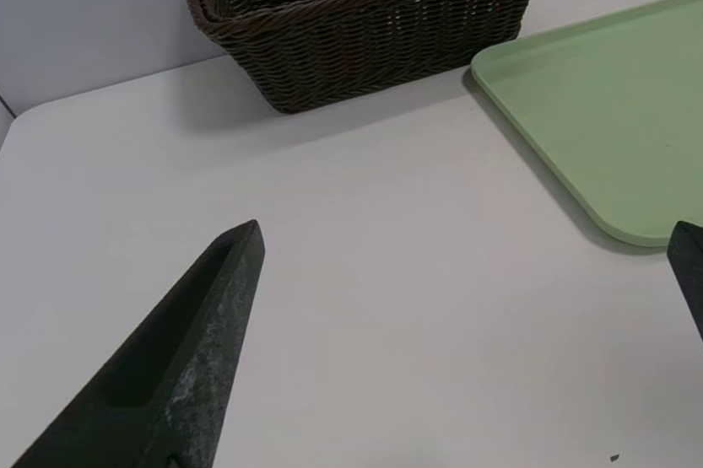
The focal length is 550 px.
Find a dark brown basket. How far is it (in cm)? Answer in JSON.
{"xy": [338, 24], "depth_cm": 40.5}
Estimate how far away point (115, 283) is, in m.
0.361
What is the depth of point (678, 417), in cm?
25.1
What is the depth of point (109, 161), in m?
0.461
